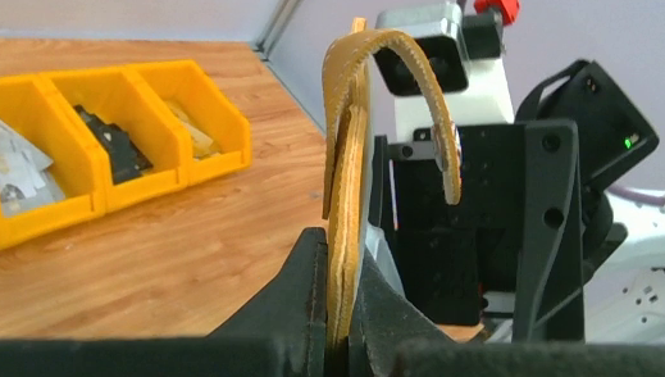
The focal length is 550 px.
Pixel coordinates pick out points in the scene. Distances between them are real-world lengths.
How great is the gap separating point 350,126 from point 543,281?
0.144 meters

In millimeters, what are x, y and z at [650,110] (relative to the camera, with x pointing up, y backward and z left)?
(111, -775, -454)

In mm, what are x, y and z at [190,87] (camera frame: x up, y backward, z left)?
(151, -828, 213)

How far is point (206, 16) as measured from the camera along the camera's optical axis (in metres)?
1.007

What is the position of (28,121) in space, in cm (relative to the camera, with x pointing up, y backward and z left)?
(7.9, -64.5, 35.4)

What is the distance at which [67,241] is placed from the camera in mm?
609

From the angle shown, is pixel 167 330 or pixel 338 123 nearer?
pixel 338 123

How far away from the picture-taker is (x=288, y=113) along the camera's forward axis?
1024 mm

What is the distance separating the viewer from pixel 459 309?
27.2 cm

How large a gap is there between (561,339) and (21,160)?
57.9 cm

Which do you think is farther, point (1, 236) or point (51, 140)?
point (51, 140)

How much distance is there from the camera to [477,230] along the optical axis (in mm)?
265

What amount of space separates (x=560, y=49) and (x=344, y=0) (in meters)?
0.419

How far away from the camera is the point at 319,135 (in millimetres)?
1028

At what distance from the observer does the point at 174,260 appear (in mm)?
669

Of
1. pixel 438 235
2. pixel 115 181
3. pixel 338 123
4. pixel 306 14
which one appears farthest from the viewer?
pixel 306 14

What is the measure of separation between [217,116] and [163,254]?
0.792ft

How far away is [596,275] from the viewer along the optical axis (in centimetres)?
39.9

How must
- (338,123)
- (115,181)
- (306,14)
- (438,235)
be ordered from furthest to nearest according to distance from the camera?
1. (306,14)
2. (115,181)
3. (438,235)
4. (338,123)

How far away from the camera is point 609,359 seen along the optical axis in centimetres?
3.3

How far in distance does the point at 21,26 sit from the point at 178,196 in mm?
339

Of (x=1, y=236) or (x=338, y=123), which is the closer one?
(x=338, y=123)

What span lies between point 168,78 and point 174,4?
199mm
